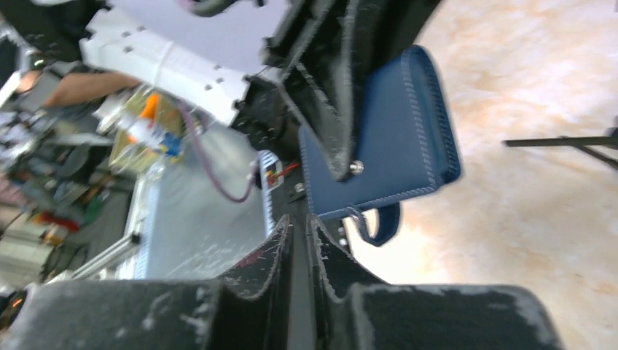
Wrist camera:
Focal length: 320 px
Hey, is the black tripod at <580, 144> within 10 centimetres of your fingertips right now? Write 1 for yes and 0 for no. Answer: 0
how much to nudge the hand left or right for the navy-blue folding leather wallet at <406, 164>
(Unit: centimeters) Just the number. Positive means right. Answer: 5.2
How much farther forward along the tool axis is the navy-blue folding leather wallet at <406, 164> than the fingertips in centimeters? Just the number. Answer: 2.5
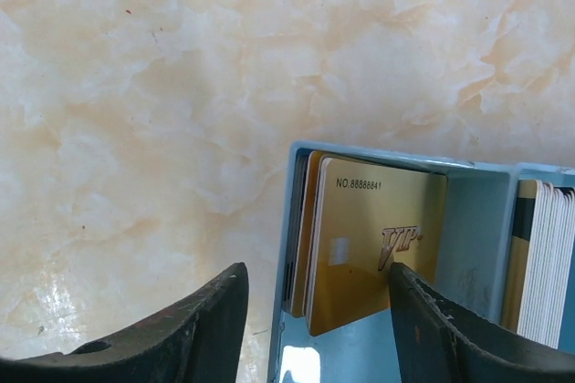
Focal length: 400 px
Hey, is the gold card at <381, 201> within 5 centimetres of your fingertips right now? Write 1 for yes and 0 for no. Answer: 1
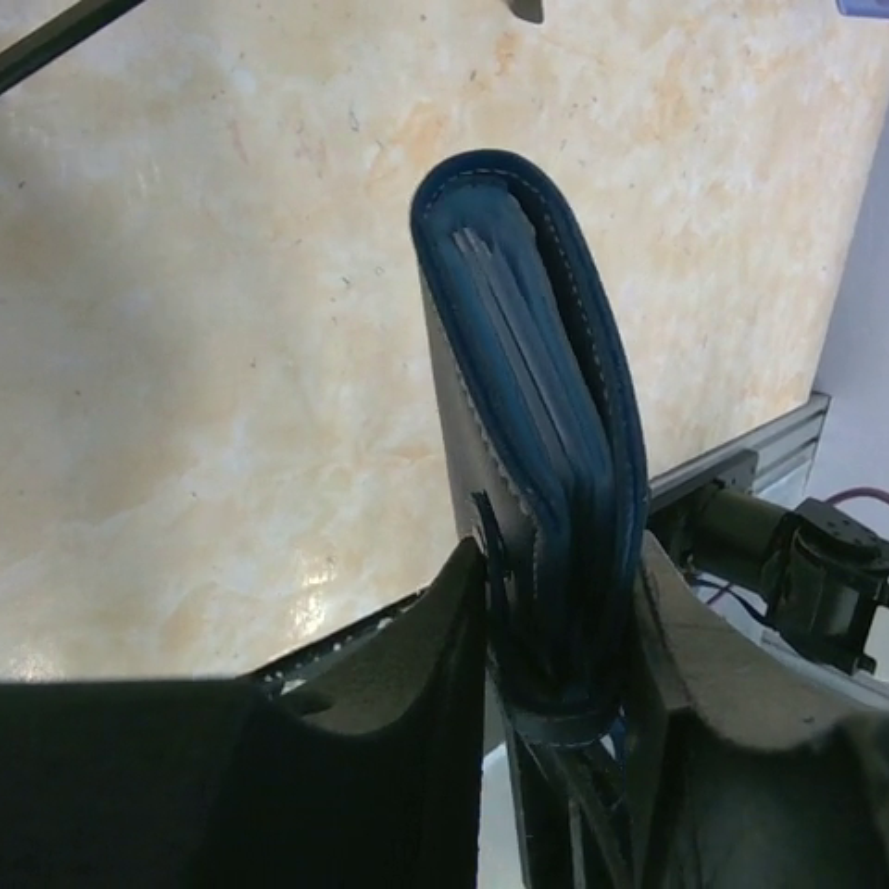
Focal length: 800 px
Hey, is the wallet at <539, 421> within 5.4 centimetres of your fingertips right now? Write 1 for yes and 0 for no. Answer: 1
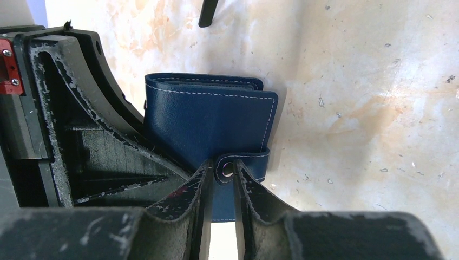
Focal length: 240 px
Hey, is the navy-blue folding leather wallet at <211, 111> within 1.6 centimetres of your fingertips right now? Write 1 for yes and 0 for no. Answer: 0
